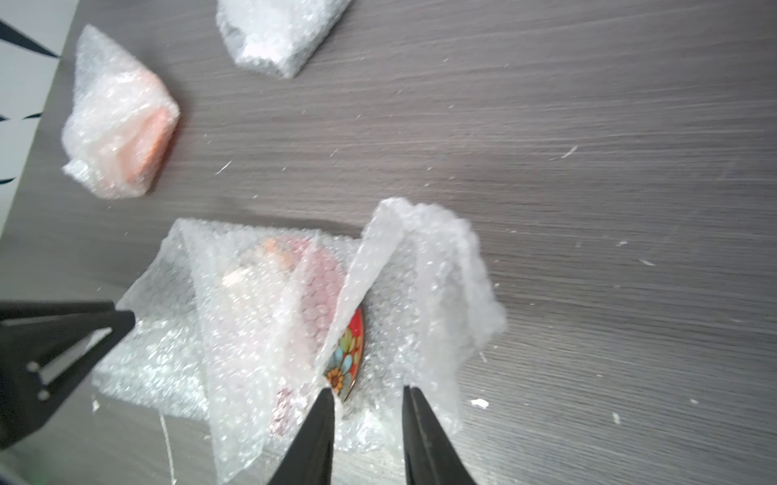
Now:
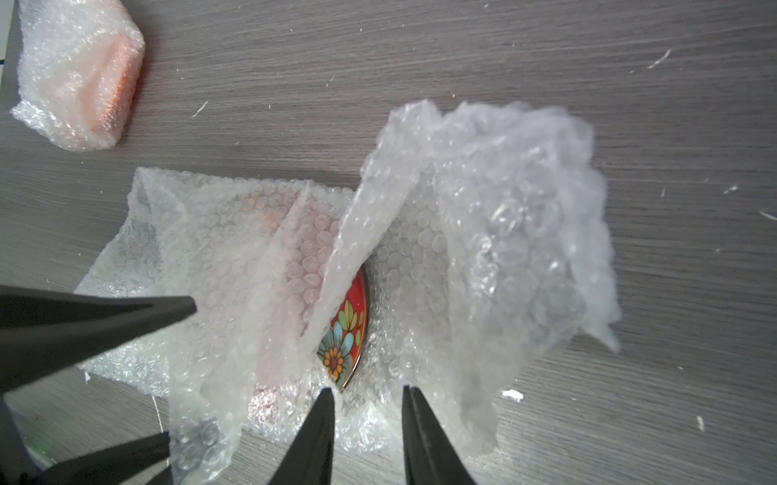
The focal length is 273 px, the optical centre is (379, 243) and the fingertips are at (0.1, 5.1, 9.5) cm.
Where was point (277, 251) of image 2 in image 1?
[293, 287]
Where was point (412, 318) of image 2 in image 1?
[401, 338]
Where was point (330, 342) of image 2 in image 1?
[332, 363]
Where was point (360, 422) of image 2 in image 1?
[358, 426]
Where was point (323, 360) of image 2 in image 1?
[326, 378]
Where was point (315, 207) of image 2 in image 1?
[323, 251]
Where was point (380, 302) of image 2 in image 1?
[374, 328]
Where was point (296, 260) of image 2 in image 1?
[309, 294]
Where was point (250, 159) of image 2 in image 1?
[266, 210]
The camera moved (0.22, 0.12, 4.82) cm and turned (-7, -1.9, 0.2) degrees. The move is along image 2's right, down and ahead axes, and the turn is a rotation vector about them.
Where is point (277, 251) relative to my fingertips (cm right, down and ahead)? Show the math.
In image 1: (293, 287)
Lens distortion: small
Corrected for the turn = (293, 287) rotated by (7, 1.9, -0.2) degrees = (304, 253)
Shift in x = 304 - 277 = 27 px
Pixels from centre = 304 - 379 = -75 px
Depth = (focal length × move right - pixels from centre × move ahead) / shift = (273 × 0.22 - (-75) × 4.82) / 27 = (60.06 - (-361.5)) / 27 = 421.56 / 27 = 15.6 cm
Right of the camera = (x - centre x) × depth / focal length = (277 - 379) × 15.6 / 273 = -5.8 cm
Down from the camera = (y - centre y) × depth / focal length = (251 - 243) × 15.6 / 273 = 0.5 cm
Offset = (right, down, depth) - fingertips = (-5.8, 0.5, 15.6) - (0.1, 5.1, 9.5) = (-5.9, -4.6, 6.1) cm
Between the fingers? no
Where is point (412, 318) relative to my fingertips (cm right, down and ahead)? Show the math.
In image 1: (401, 338)
Lens distortion: small, but non-square pixels can throw off triangulation
Depth ≈ 15.1 cm
Right of the camera ≈ 1.9 cm
Down from the camera ≈ 3.9 cm
Offset = (right, down, depth) - fingertips = (1.9, 3.9, 15.1) - (0.1, 5.1, 9.5) = (1.8, -1.2, 5.6) cm
Between the fingers? no
